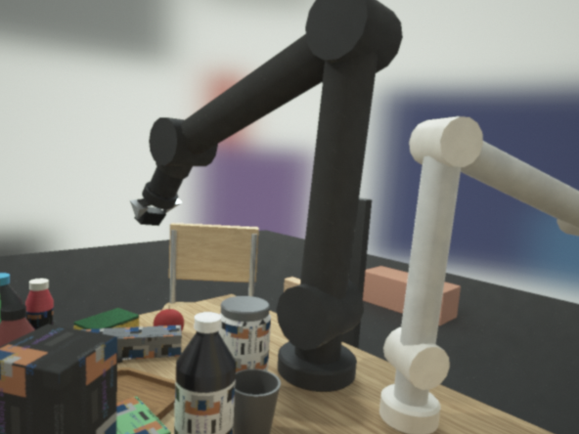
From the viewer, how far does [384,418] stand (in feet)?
1.98

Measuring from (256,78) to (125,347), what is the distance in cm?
52.3

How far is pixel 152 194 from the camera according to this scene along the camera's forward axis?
3.138 feet

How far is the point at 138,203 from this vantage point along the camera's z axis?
0.96 metres

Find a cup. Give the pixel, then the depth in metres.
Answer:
[254, 408], 0.517 metres

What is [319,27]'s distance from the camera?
621 millimetres

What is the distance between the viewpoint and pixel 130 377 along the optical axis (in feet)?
2.18

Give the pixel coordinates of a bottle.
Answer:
[204, 403]

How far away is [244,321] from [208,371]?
14.6cm

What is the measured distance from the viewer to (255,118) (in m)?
0.79

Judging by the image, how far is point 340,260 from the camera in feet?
2.20

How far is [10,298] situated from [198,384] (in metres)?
0.42

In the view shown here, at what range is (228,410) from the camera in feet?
1.55

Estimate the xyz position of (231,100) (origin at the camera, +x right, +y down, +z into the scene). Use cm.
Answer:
(-10.9, -21.6, 77.4)

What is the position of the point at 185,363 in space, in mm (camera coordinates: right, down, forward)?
(-117, 162, 461)

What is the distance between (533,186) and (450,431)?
0.36m

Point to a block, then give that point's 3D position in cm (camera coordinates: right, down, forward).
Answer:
(152, 217), at (-33.5, 0.0, 100.7)
